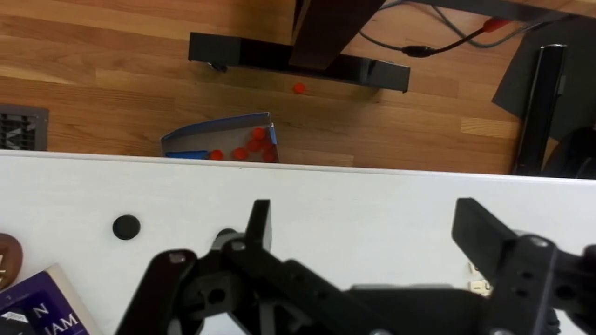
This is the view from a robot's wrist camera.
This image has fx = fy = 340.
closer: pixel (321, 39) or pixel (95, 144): pixel (321, 39)
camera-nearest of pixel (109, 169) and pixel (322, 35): pixel (109, 169)
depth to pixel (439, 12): 113.9cm
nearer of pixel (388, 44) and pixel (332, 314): pixel (332, 314)
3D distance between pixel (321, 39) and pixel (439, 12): 68.4cm
